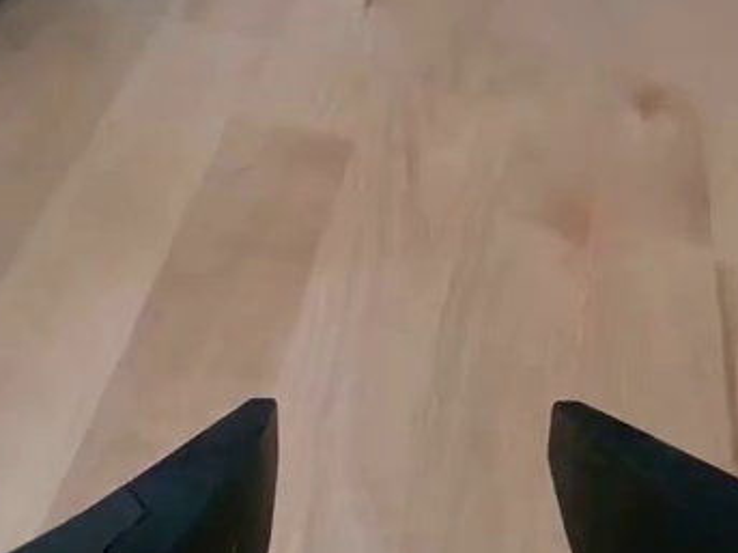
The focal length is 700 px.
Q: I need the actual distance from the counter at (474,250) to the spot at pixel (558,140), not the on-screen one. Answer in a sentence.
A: It's about 7.1 cm.
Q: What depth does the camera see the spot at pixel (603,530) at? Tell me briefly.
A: About 8.7 cm from the camera.
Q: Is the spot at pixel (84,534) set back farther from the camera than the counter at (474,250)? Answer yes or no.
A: No.
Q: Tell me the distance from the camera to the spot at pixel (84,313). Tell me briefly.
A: 21.5 cm.
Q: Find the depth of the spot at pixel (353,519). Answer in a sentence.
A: Its depth is about 18.6 cm.
